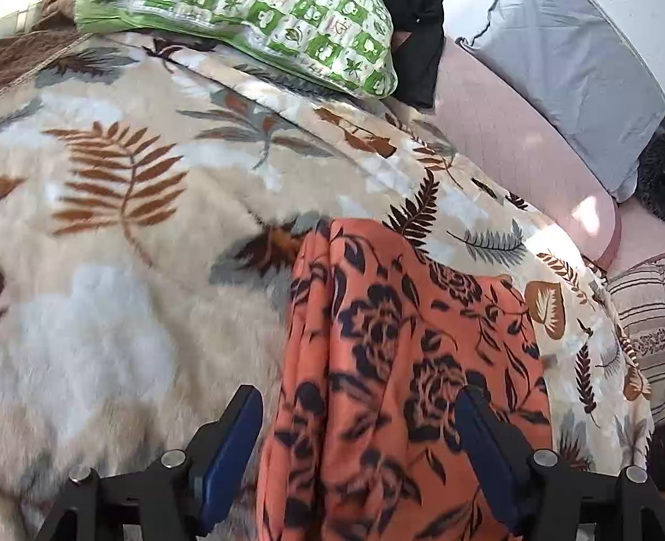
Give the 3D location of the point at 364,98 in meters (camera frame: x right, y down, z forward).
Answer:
(0.044, -0.259, 0.464)

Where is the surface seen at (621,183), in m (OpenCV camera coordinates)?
(0.806, -0.275, 0.684)

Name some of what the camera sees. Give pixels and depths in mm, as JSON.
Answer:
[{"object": "pink headboard", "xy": [502, 126], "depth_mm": 573}, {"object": "leaf-patterned blanket", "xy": [97, 265], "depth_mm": 163}, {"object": "grey pillow", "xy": [574, 65], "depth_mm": 537}]

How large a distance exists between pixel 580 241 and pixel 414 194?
0.56 metres

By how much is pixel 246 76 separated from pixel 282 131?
9.6 centimetres

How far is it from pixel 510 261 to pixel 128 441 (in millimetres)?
529

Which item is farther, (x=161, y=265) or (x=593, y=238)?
(x=593, y=238)

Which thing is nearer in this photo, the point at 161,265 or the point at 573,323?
the point at 161,265

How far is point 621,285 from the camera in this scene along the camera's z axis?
2.221 ft

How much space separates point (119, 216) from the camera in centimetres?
19.8

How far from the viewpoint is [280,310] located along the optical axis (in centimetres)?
22.7

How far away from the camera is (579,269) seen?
2.150 ft

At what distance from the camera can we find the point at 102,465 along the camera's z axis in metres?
0.11

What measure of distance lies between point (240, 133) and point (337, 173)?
0.12m

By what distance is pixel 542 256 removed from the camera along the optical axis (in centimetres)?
57.2

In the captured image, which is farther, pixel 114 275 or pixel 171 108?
pixel 171 108

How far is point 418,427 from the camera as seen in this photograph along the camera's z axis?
17.4 centimetres

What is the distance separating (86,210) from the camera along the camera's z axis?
188 mm
